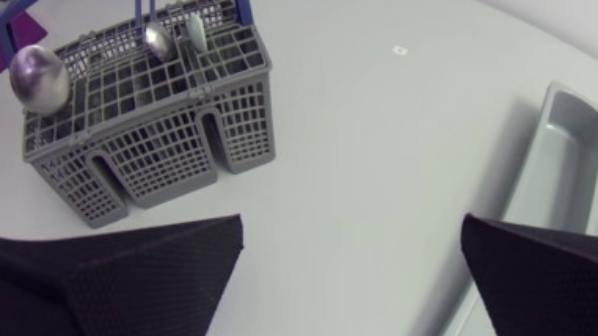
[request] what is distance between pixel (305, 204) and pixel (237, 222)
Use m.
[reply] 0.231 m
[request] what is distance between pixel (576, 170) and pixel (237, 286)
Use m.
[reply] 0.388 m
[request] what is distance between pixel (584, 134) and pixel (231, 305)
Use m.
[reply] 0.442 m
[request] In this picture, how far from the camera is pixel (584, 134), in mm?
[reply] 340 mm
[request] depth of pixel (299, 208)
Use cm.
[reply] 32.9 cm
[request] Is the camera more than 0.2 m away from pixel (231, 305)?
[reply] Yes
